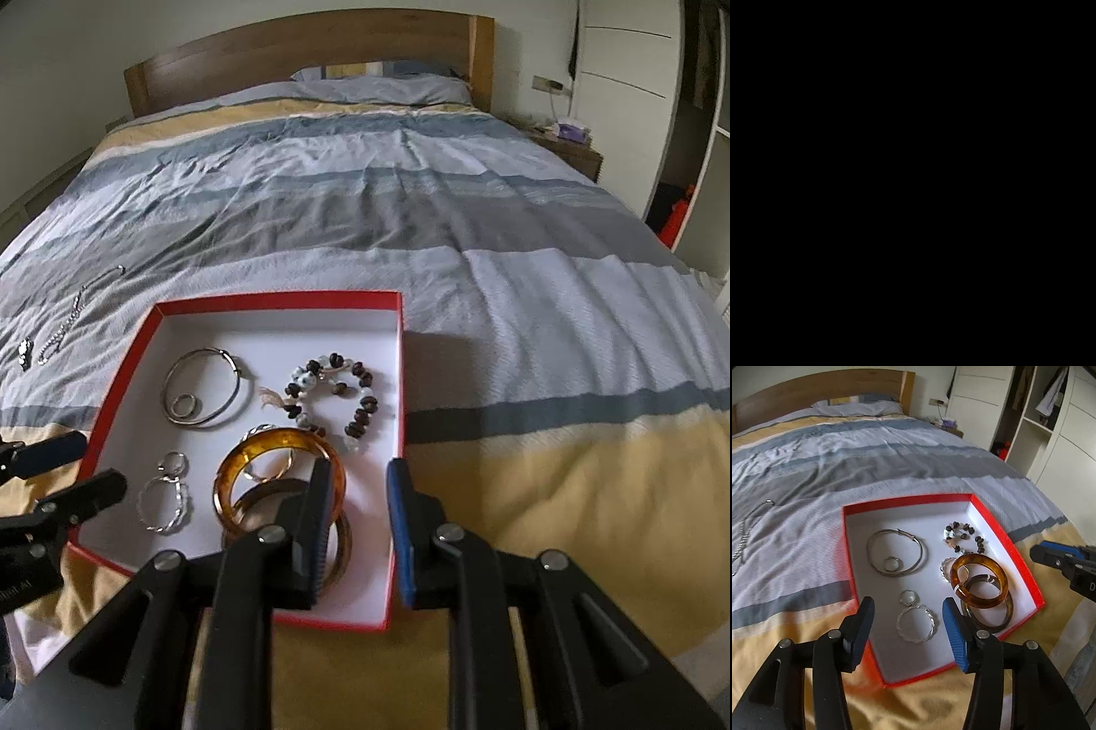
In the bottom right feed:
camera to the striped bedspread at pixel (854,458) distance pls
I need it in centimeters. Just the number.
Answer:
38.2
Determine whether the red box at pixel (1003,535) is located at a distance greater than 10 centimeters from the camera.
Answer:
Yep
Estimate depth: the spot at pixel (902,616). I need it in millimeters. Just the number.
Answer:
169
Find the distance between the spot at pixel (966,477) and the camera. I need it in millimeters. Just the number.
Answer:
384
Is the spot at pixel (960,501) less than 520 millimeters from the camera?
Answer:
Yep
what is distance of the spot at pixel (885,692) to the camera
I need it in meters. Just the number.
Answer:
0.112
